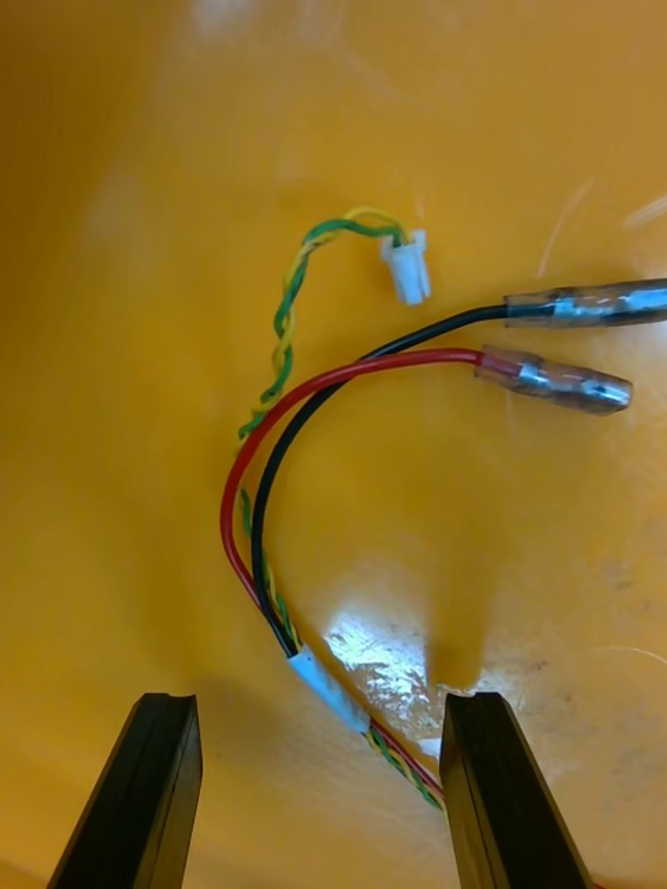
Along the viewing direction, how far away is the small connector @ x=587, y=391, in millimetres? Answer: The depth is 80mm.
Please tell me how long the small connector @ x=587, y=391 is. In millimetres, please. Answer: Maybe 22mm.
